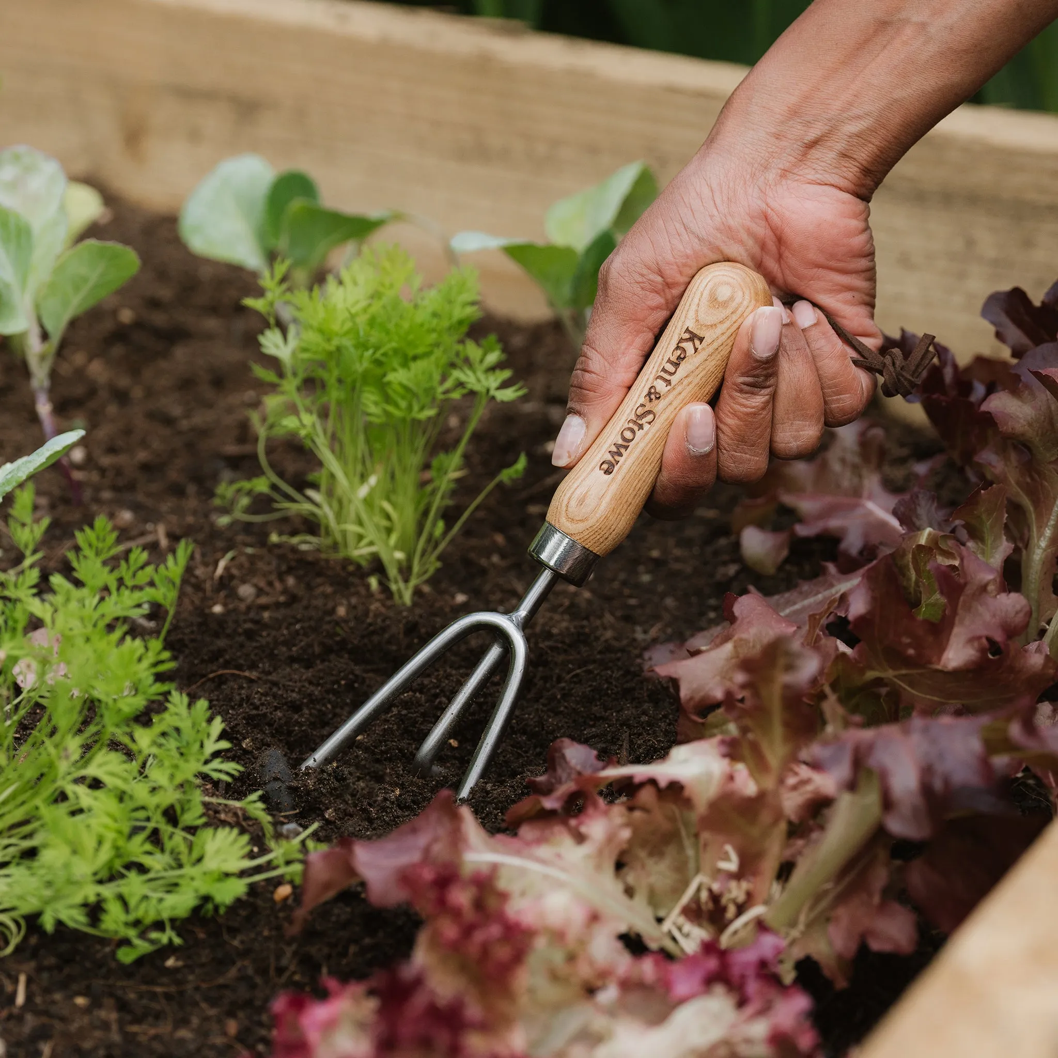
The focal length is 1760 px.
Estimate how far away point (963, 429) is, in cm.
64.6
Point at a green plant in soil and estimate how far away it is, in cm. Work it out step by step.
Pixel: (377, 409)
Edges: (386, 248), (392, 593)
Span in pixels = √((392 - 386)² + (593 - 248)²) = 345 px
Real span ≈ 13.2 cm
Distance from the camera = focal length · real span / span in pixels = 1760 · 13.2 / 345 = 67.3 cm
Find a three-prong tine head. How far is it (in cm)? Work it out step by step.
Pixel: (465, 694)
Edges: (301, 768), (556, 578)
Span in pixels = √((556 - 301)² + (768 - 578)²) = 318 px
Real span ≈ 10.6 cm
Distance from the camera = focal length · real span / span in pixels = 1760 · 10.6 / 318 = 58.7 cm
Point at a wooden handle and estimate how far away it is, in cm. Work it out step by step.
Pixel: (655, 408)
Edges: (575, 538), (744, 269)
Span in pixels = √((744 - 575)² + (538 - 269)²) = 318 px
Real span ≈ 11.0 cm
Distance from the camera = focal length · real span / span in pixels = 1760 · 11.0 / 318 = 60.9 cm
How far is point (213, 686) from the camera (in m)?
0.626
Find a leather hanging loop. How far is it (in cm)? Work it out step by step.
Pixel: (889, 360)
Edges: (789, 299), (921, 376)
Span in pixels = √((921 - 789)² + (376 - 299)²) = 153 px
Real span ≈ 5.5 cm
Distance from the camera = focal length · real span / span in pixels = 1760 · 5.5 / 153 = 63.3 cm
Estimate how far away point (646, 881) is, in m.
0.505
